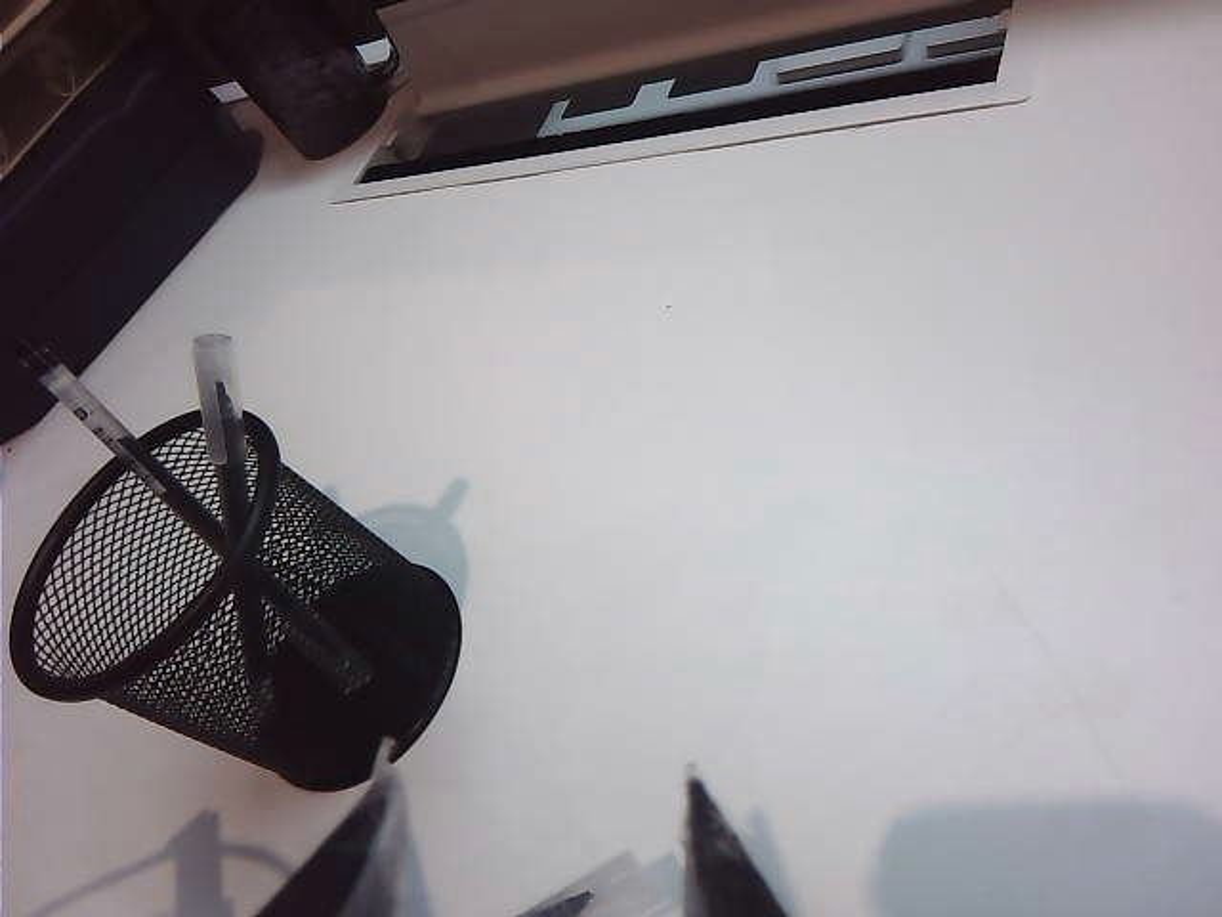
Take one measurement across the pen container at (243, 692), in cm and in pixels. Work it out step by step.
True size ~ 12.8 cm
Edge pixels: (55, 522), (455, 663)
Size in the image = sqrt((455 - 55)**2 + (663 - 522)**2) = 424 px
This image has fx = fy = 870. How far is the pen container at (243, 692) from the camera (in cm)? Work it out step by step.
Depth = focal length * true size / size in the image = 870 * 12.8 / 424 = 26.3 cm
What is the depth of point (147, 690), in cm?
22.4
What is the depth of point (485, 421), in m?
0.361
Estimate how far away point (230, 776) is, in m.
0.308
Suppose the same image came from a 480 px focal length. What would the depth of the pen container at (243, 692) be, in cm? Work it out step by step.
Depth = focal length * true size / size in the image = 480 * 12.8 / 424 = 14.5 cm
